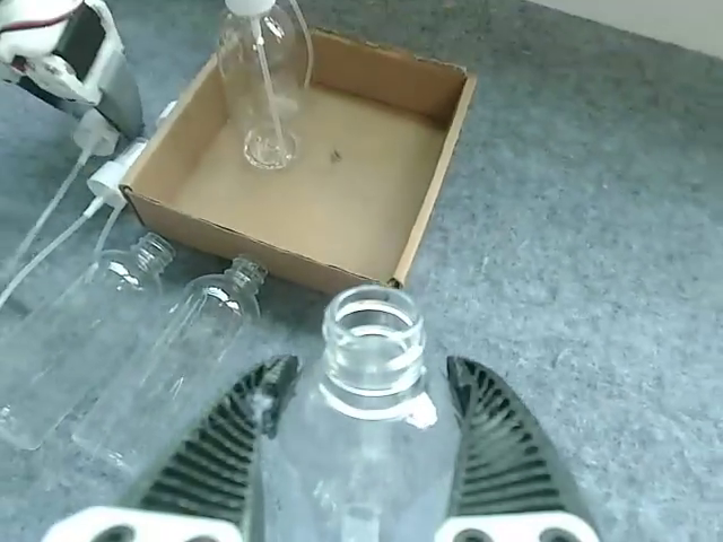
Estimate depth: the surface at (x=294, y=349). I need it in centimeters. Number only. 26.7
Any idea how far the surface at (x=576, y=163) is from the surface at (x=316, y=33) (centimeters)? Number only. 18.9
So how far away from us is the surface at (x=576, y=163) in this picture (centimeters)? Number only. 34.0
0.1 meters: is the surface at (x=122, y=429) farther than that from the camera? yes
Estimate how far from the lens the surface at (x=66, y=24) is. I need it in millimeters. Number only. 229
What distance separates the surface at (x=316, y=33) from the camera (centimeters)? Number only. 32.4
